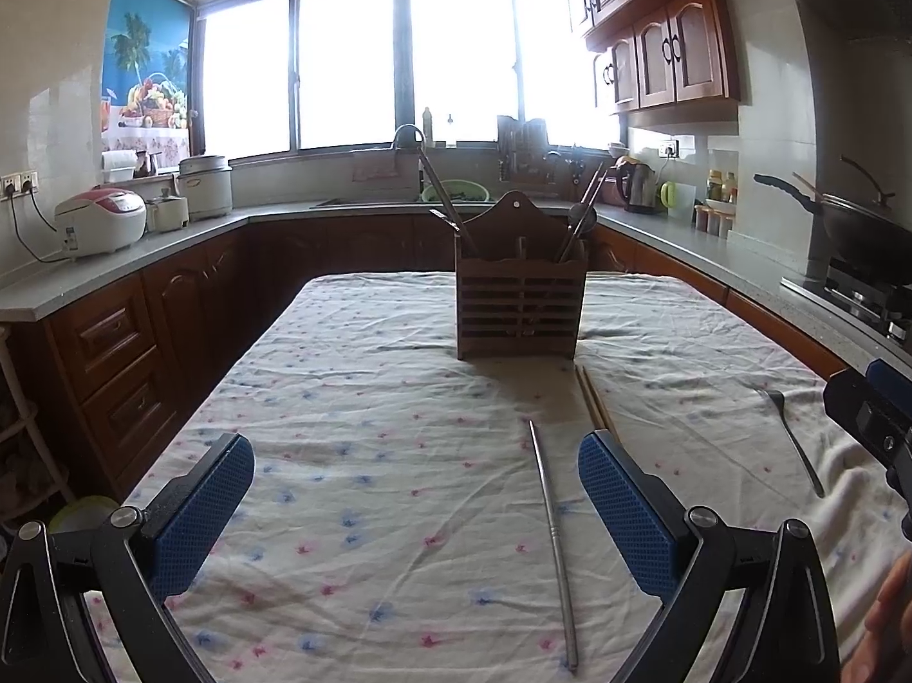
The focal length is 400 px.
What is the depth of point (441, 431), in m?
0.328
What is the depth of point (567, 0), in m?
1.535
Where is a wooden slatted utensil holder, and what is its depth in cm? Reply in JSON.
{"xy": [519, 302], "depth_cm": 42.2}
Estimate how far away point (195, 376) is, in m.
1.223
